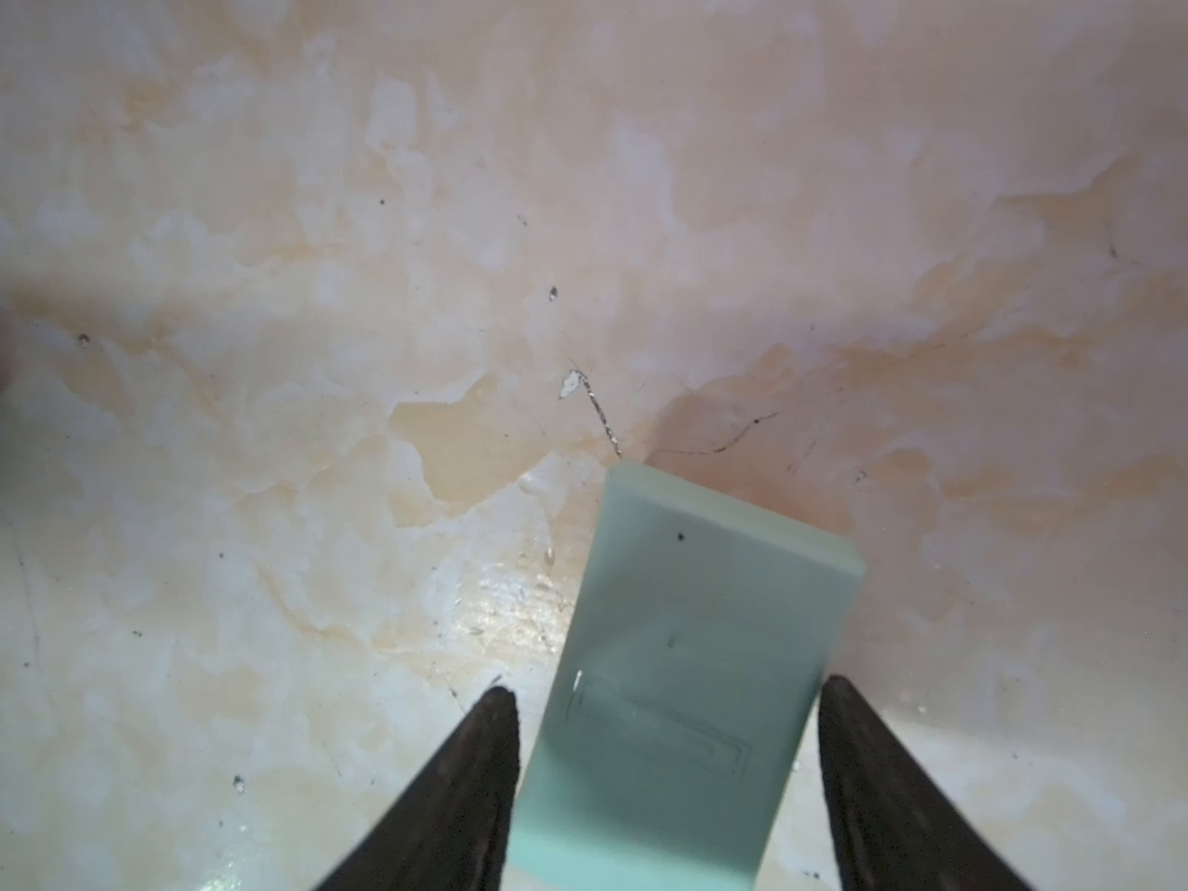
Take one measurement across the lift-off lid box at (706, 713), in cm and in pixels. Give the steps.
True size: about 4.8 cm
Edge pixels: (559, 662), (799, 746)
Size in the image = sqrt((799 - 559)^2 + (746 - 662)^2) = 254 px
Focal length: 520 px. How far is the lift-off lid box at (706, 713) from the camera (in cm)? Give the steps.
Distance from the camera = focal length * true size / size in the image = 520 * 4.8 / 254 = 9.8 cm
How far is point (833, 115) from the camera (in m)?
0.117
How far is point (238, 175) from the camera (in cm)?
13.8
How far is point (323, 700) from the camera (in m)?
0.142
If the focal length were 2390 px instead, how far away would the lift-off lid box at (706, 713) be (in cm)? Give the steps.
Distance from the camera = focal length * true size / size in the image = 2390 * 4.8 / 254 = 45.2 cm
